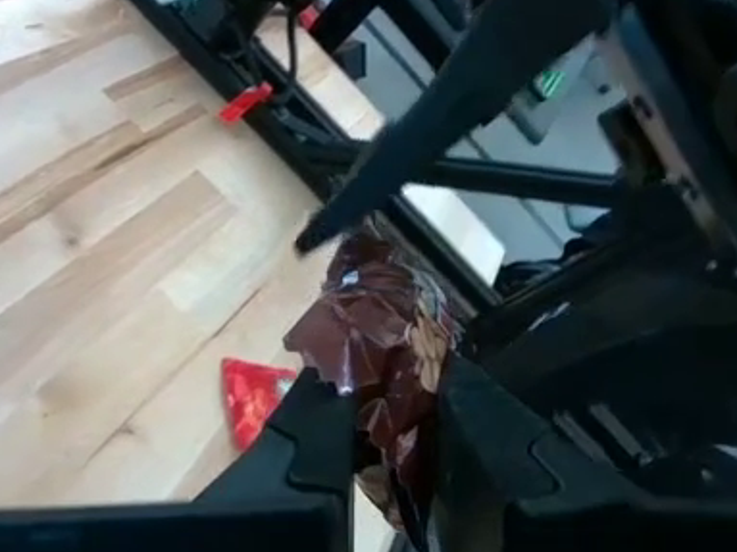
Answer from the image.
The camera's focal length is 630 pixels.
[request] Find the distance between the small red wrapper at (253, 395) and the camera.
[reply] Roughly 39.6 cm
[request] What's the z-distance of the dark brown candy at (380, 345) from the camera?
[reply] Roughly 9.3 cm
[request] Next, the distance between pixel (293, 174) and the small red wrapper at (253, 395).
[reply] Roughly 21.5 cm
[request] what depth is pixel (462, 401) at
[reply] Roughly 8.6 cm
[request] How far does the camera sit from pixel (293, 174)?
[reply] Roughly 53.4 cm
